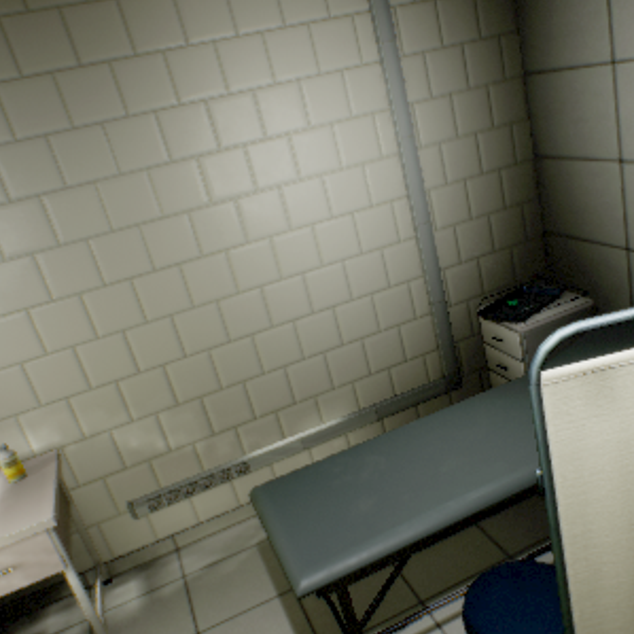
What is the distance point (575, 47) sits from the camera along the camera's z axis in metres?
3.54

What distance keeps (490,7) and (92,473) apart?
3.44 m

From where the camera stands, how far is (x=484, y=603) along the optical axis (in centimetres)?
224

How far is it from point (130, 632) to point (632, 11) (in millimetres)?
3903

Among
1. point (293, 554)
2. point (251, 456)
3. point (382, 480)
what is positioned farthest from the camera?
point (251, 456)

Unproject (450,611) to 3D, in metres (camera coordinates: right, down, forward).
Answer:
(0.63, 1.37, 3.00)

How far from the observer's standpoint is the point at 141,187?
359cm

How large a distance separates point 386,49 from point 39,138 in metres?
1.80

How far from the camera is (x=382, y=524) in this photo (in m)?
2.58

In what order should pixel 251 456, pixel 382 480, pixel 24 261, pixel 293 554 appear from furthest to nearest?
pixel 251 456 → pixel 24 261 → pixel 382 480 → pixel 293 554

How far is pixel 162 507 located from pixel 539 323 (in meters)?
2.38

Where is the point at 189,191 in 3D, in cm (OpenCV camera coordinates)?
(-62, -63, 366)

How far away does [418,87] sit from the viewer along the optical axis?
3.89 meters

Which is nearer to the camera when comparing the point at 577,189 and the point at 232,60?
the point at 232,60

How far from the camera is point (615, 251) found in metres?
3.70

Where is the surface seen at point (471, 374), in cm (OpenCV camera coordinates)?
(106, 39, 444)

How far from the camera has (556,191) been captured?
408cm

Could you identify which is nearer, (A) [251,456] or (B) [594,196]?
(B) [594,196]

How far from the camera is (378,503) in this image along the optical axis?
271 centimetres

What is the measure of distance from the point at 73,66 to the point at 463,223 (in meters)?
2.23

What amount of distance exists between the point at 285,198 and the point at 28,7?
140 centimetres

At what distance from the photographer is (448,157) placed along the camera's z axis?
4.03 m

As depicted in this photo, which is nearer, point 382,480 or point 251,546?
point 382,480
